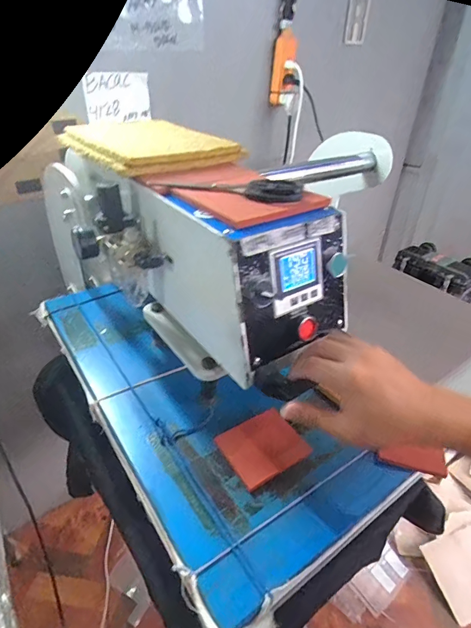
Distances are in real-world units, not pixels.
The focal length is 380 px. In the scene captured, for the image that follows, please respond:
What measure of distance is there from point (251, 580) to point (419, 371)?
968mm

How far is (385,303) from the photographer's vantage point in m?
1.100

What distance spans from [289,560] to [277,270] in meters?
0.284

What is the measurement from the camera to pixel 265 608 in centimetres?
32.7

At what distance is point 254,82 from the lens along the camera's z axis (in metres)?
1.075

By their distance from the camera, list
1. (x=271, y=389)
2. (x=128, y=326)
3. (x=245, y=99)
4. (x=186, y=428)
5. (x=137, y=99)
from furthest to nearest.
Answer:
(x=245, y=99)
(x=137, y=99)
(x=128, y=326)
(x=186, y=428)
(x=271, y=389)

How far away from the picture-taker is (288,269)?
0.394 metres

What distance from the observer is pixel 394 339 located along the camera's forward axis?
1.137m

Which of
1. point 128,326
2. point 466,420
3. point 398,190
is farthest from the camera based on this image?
point 398,190

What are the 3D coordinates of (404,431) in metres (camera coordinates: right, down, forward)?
(0.143, 0.099, 0.320)

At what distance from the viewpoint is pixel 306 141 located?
1132 millimetres

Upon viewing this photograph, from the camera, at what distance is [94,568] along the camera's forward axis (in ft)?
4.125

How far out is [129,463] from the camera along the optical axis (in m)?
0.450

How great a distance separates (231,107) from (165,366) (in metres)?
0.927

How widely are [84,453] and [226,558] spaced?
1.191 ft

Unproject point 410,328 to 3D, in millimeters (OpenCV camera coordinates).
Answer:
(504, 42, 1092)

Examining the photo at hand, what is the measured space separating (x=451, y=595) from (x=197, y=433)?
1.298 m

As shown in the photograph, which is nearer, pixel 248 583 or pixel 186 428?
pixel 248 583

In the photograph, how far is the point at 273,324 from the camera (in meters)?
0.415

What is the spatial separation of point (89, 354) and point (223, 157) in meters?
0.361

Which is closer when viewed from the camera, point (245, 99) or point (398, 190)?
point (245, 99)

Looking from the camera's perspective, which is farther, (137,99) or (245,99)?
(245,99)

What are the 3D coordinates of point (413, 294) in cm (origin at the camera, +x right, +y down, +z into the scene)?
(49.7, -5.6, 105.9)
